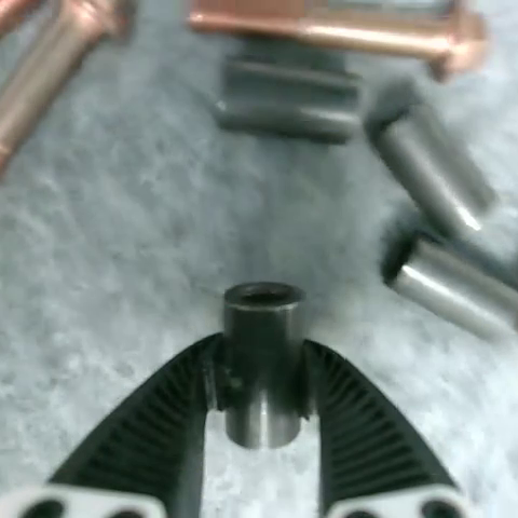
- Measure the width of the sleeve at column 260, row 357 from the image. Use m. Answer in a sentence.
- Measured across, the sleeve at column 260, row 357 comes to 0.023 m.
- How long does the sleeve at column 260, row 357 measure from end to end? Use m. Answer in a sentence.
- Measured along its longest side, the sleeve at column 260, row 357 is about 0.038 m.
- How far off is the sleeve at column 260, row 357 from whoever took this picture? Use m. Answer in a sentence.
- The sleeve at column 260, row 357 is at a depth of 0.105 m.
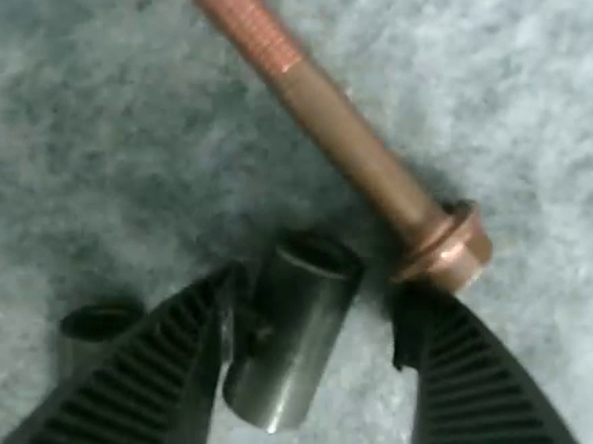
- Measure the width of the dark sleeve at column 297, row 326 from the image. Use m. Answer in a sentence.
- Measured across, the dark sleeve at column 297, row 326 comes to 0.017 m.
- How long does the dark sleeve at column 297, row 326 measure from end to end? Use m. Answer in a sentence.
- Measured along its longest side, the dark sleeve at column 297, row 326 is about 0.039 m.
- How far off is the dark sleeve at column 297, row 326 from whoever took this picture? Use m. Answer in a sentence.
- The dark sleeve at column 297, row 326 is at a depth of 0.114 m.
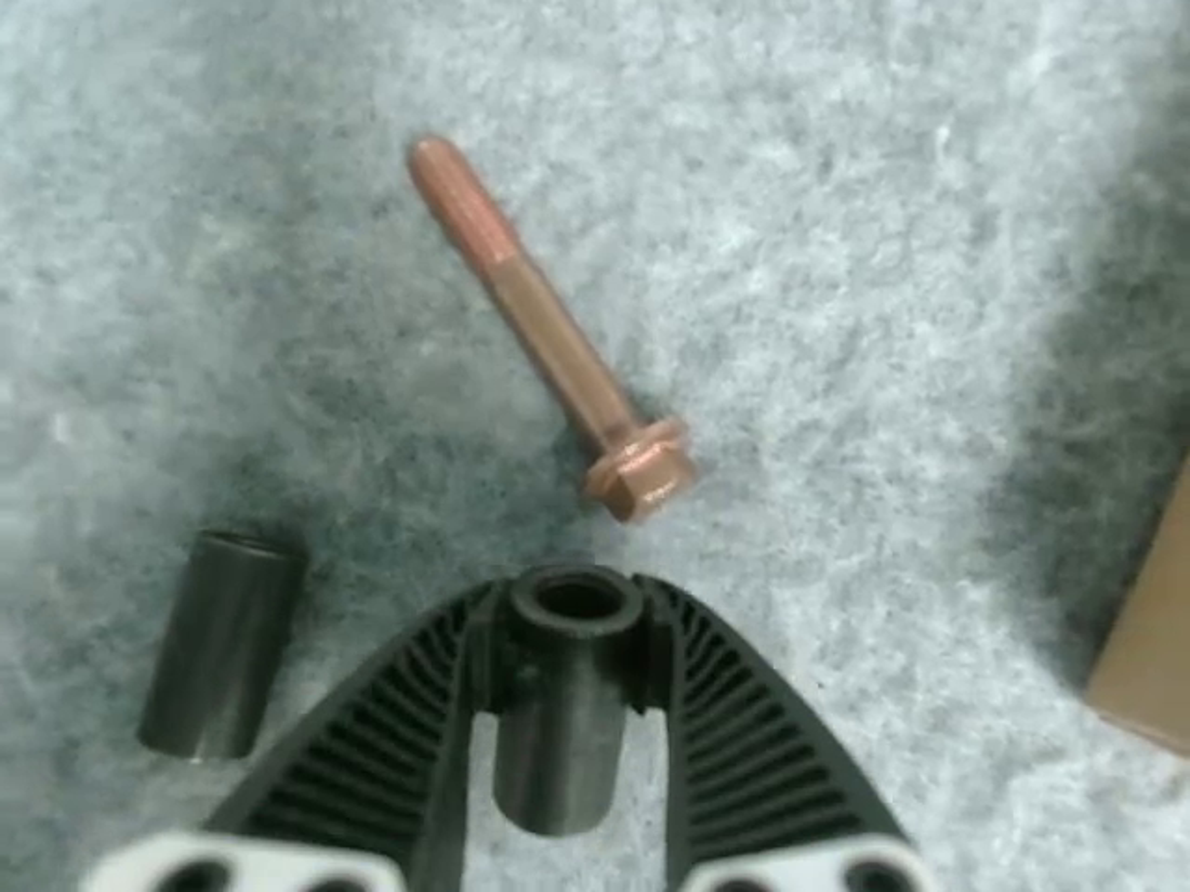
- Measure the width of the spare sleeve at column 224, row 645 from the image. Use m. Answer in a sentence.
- Measured across, the spare sleeve at column 224, row 645 comes to 0.017 m.
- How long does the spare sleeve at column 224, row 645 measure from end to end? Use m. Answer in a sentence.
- Measured along its longest side, the spare sleeve at column 224, row 645 is about 0.035 m.
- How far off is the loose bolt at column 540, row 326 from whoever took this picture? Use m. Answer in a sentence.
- The loose bolt at column 540, row 326 is at a depth of 0.137 m.
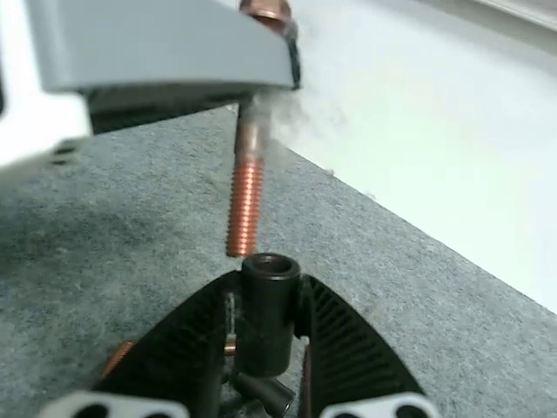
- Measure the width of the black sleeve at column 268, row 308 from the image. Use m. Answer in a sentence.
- Measured across, the black sleeve at column 268, row 308 comes to 0.018 m.
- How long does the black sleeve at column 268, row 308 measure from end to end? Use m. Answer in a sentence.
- Measured along its longest side, the black sleeve at column 268, row 308 is about 0.040 m.
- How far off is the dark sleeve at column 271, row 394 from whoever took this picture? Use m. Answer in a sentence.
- The dark sleeve at column 271, row 394 is at a depth of 0.220 m.
